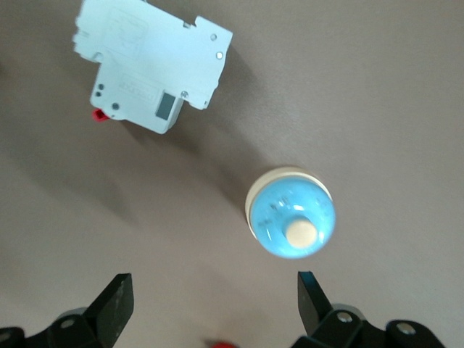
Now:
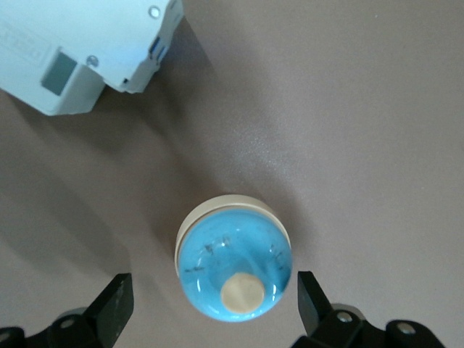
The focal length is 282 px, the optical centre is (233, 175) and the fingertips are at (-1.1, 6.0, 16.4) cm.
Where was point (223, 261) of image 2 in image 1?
[284, 214]
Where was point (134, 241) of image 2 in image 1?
[216, 211]
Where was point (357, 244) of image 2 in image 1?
[385, 192]
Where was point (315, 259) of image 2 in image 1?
[352, 207]
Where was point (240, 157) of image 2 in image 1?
[284, 139]
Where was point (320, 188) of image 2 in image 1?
[350, 153]
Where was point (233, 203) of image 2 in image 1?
[285, 173]
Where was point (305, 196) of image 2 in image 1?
[338, 160]
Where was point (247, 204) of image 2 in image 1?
[295, 173]
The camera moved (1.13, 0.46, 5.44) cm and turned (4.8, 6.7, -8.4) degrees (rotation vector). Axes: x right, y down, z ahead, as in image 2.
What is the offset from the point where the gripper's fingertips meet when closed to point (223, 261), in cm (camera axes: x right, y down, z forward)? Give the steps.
In image 1: (284, 214)
Lens distortion: small
Without the rotation = (284, 214) rotated by (-4.8, -6.7, 8.4) degrees = (243, 242)
Disparity in x = 243 − 223 = 20 px
Pixels from centre = 243 − 233 = 10 px
Depth = (focal length × move right − pixels from centre × move ahead) ÷ disparity = (282 × 1.13 − 10 × 5.44) ÷ 20 = (318.66 − 54.4) ÷ 20 = 264.26 ÷ 20 = 13.2 cm
Right of the camera = (x − centre x) × depth ÷ focal length = (223 − 233) × 13.2 ÷ 282 = -0.5 cm
Down from the camera = (y − centre y) × depth ÷ focal length = (261 − 175) × 13.2 ÷ 282 = 4.0 cm
Offset = (right, down, depth) − fingertips = (-0.5, 4.0, 13.2) − (-1.1, 6.0, 16.4) = (0.6, -2.0, -3.2) cm
If I closed now, would that point be between the fingertips? no
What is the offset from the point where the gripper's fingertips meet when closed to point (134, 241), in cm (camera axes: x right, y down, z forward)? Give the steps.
In image 1: (216, 211)
Lens distortion: small
Without the rotation = (216, 211) rotated by (-4.8, -6.7, 8.4) degrees = (175, 231)
Disparity in x = 175 − 134 = 41 px
Pixels from centre = 175 − 233 = -58 px
Depth = (focal length × move right − pixels from centre × move ahead) ÷ disparity = (282 × 1.13 − (-58) × 5.44) ÷ 41 = (318.66 − (-315.52)) ÷ 41 = 634.18 ÷ 41 = 15.5 cm
Right of the camera = (x − centre x) × depth ÷ focal length = (134 − 233) × 15.5 ÷ 282 = -5.4 cm
Down from the camera = (y − centre y) × depth ÷ focal length = (241 − 175) × 15.5 ÷ 282 = 3.6 cm
Offset = (right, down, depth) − fingertips = (-5.4, 3.6, 15.5) − (-1.1, 6.0, 16.4) = (-4.3, -2.4, -0.9) cm
If I closed now, would that point be between the fingertips? no
